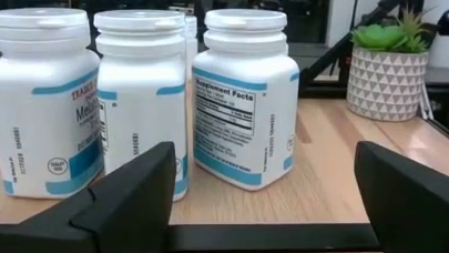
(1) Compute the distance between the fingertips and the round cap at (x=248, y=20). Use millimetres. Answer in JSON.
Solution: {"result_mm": 72}
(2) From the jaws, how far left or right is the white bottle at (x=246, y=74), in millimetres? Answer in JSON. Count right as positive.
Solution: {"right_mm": -4}
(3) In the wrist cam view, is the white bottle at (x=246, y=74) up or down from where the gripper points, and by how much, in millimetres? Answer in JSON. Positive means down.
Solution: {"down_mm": -10}
